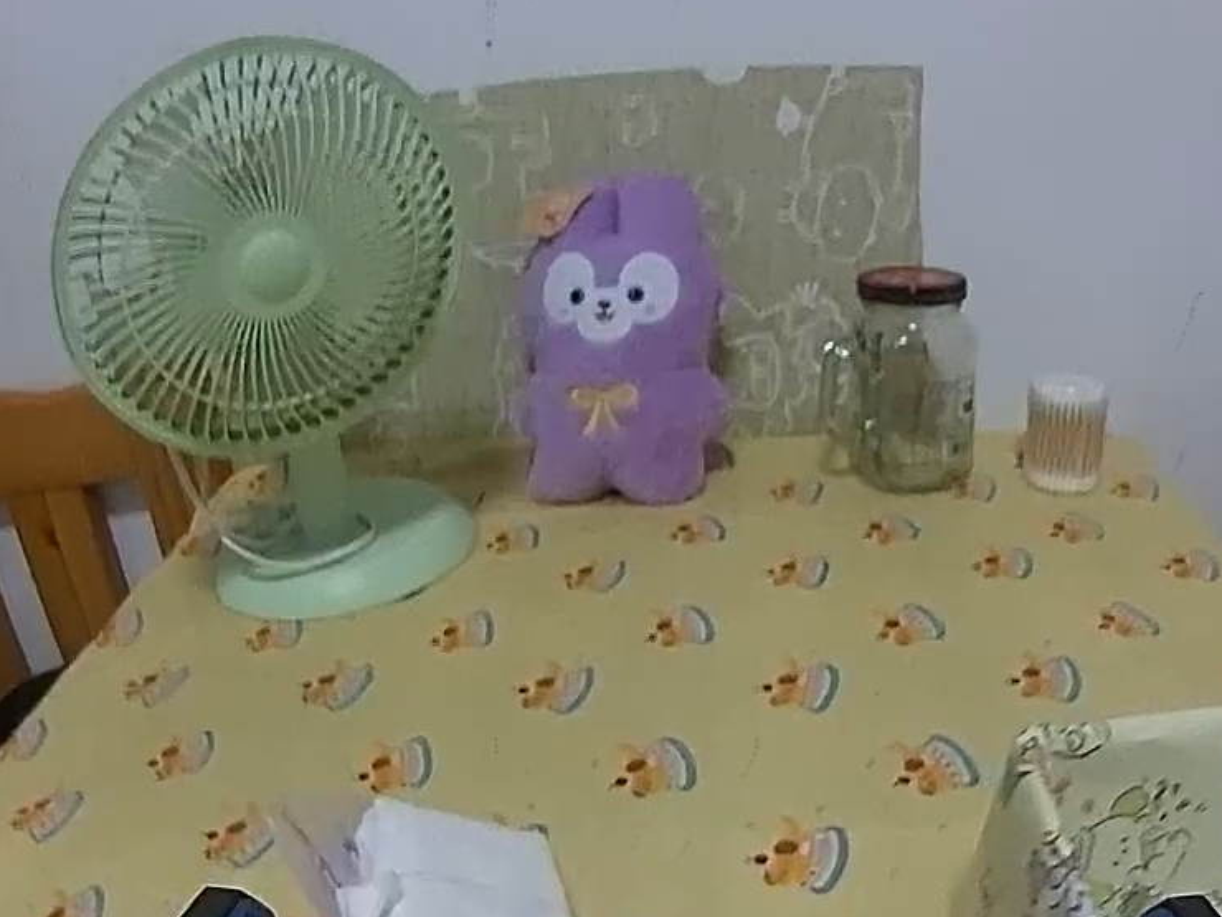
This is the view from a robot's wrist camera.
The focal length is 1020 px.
Someone wants to drag the green desk fan at <256, 222> to the purple plush at <623, 288>. Do they drag it right or left in the picture?
right
Would you say the green desk fan at <256, 222> is closer to the viewer than the purple plush at <623, 288>, or farther from the viewer?
closer
Is the purple plush at <623, 288> less broad than 5 cm? Yes or no?
No.
